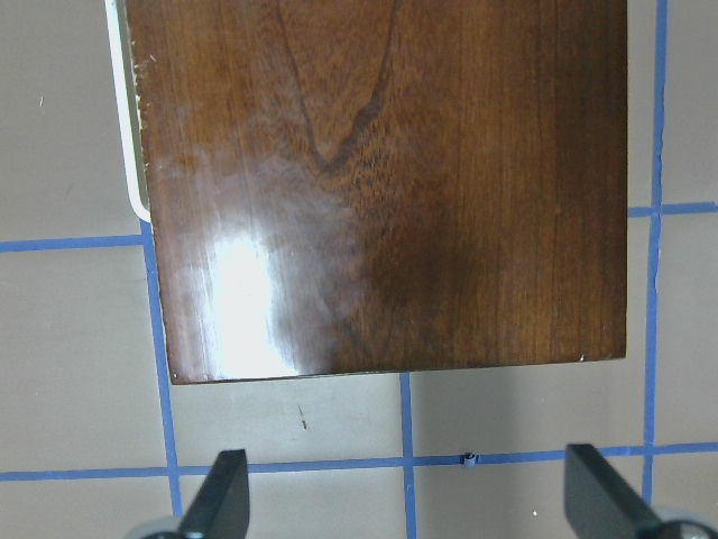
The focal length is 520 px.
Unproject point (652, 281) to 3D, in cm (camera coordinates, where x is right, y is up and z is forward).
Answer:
(28.1, -0.9, 50.3)

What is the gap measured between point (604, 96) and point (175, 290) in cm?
25.1

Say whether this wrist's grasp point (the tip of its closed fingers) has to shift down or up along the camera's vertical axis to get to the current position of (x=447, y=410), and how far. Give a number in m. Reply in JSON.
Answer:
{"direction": "down", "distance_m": 0.082}

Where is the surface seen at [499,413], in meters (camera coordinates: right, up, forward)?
(0.138, -0.142, 0.521)

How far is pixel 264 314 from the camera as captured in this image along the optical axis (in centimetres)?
28.9

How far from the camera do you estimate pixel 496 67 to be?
269mm

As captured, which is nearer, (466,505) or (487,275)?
(487,275)

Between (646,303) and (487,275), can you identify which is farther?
(646,303)

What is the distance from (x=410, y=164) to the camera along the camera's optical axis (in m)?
0.277

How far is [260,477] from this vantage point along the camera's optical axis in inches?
20.98

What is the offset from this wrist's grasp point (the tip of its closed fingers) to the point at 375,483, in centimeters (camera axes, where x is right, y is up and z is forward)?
(0.1, -15.9, 37.2)

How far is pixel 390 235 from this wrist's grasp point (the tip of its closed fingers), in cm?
14.4

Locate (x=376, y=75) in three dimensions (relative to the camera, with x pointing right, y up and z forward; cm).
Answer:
(0.7, 10.2, 27.0)

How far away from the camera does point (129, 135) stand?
0.331 m

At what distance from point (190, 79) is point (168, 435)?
0.383m

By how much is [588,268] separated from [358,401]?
0.981ft

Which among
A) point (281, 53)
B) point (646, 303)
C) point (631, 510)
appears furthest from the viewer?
point (646, 303)

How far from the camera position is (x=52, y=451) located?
0.530 meters

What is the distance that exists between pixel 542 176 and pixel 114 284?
41.0 cm

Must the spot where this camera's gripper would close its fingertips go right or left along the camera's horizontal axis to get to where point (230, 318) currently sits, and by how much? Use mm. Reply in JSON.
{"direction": "left", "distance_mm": 85}

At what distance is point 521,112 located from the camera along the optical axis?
0.893 ft

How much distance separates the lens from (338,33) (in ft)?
0.878

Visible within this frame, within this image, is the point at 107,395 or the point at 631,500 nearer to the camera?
the point at 631,500

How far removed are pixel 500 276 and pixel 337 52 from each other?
5.79 inches

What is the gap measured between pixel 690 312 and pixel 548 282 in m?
0.314

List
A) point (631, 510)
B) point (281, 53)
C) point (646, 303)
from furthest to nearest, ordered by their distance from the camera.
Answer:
point (646, 303), point (281, 53), point (631, 510)

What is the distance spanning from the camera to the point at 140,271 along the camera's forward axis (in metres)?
0.502
